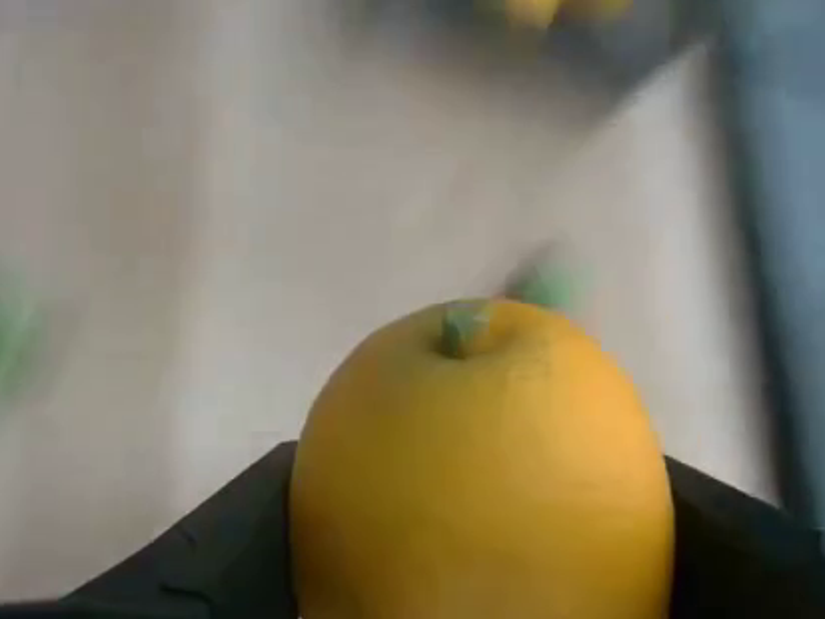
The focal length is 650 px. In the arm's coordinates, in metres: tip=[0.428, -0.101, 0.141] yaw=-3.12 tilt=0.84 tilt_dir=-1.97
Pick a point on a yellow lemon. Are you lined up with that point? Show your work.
Yellow lemon: at (474, 498)
Spot straight below the gripper: (475, 475)
Offset right in the picture ≈ -0.017 m
Offset up in the picture ≈ -0.011 m
Picture right, in the arm's axes = (cos(yaw), sin(yaw)) = (cos(-3.12), sin(-3.12)) = (-1.000, -0.022)
Picture up, in the arm's axes = (-sin(yaw), cos(yaw)) = (0.022, -1.000)
Move = offset right × picture right + offset up × picture up = -0.017 × (-1.000, -0.022) + (-0.011) × (0.022, -1.000) = (0.017, 0.011) m
New position = tip + move = (0.428, -0.101) + (0.017, 0.011) = (0.445, -0.090) m
Length of the move = √(0.017² + 0.011²) = 0.02025 m
Lined up (within 0.02 m)? 0.02025 ≥ 0.02, so no
